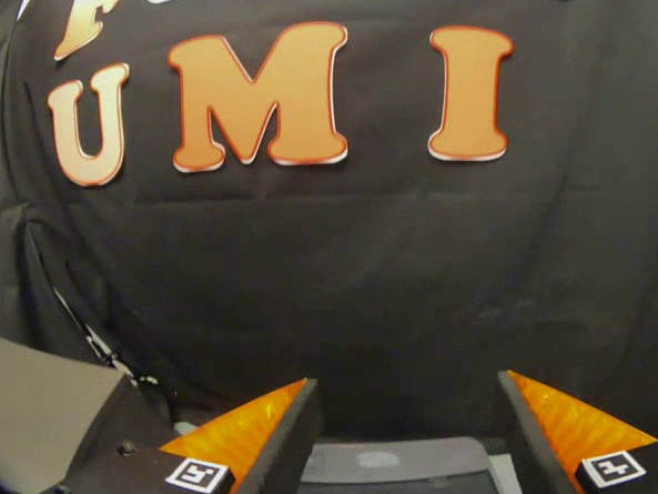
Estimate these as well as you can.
Give me the range from the camera to the surface at (383,353). (Unit: mm) Just the number.
=> 876
need distance the surface at (556,241) to the surface at (262,17)
(Unit: mm) Just the number.
=> 879
Distance of the surface at (654,305) from the lens? (Unit: mm) Just the number.
=> 645
How far is it from the surface at (615,60) over to the surface at (507,247)? (Unit: mm) Just the number.
=> 602
Give the range difference of the surface at (347,377) relative to the surface at (507,247). (Unit: mm) Just the number.
=> 187
Which one is more in the foreground, the surface at (262,17) or the surface at (556,241)?
=> surface at (262,17)
What's the 3D distance the surface at (383,353) to the surface at (654,305)? (Unit: mm) Just the number.
=> 763
